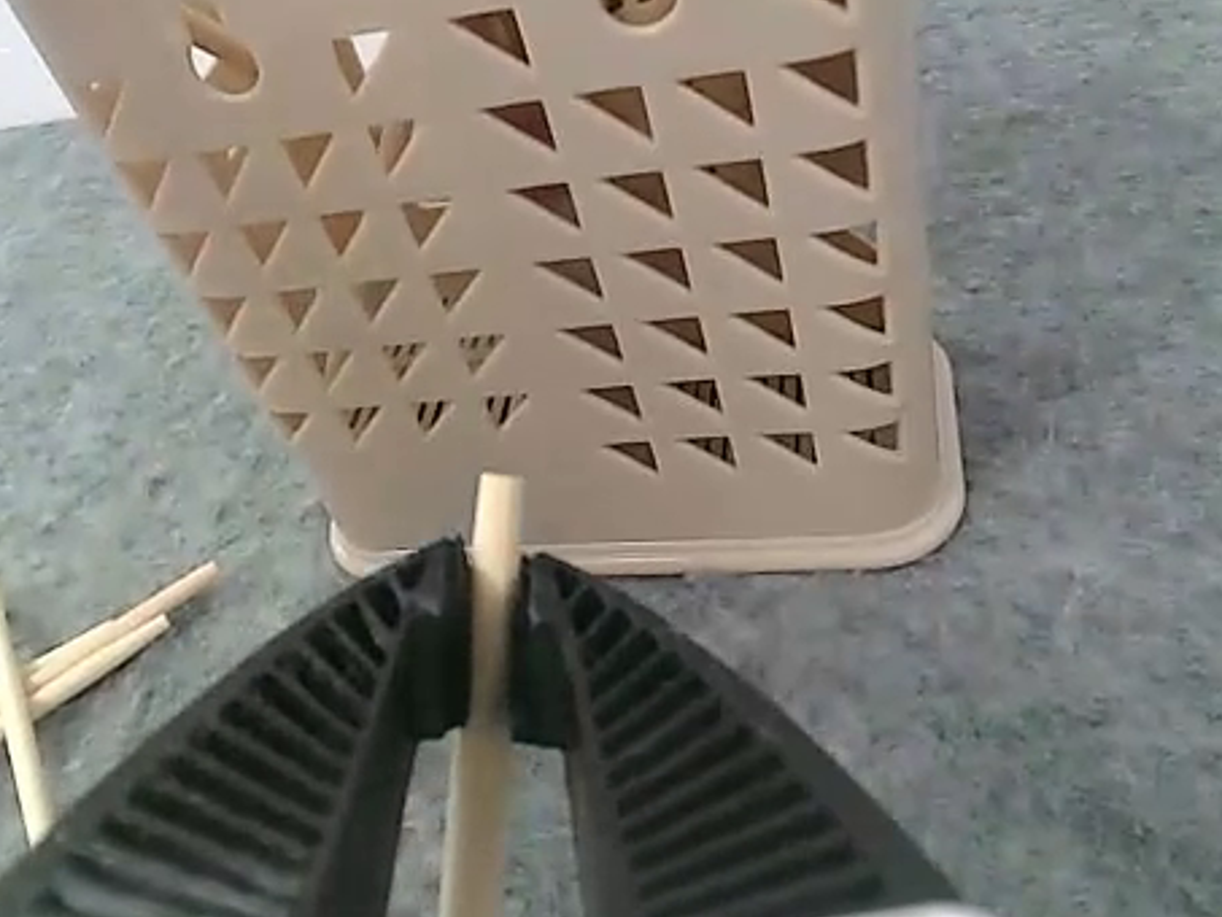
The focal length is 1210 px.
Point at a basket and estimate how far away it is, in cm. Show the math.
Pixel: (575, 238)
Opposite edges: (131, 189), (911, 130)
Size in pixels = √((911 − 131)² + (189 − 130)²) = 782 px
Real size ≈ 13.2 cm
Depth = focal length × real size ÷ size in pixels = 1210 × 13.2 ÷ 782 = 20.4 cm
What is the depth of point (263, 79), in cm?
19.4
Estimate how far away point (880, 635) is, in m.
0.23
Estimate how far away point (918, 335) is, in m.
0.21
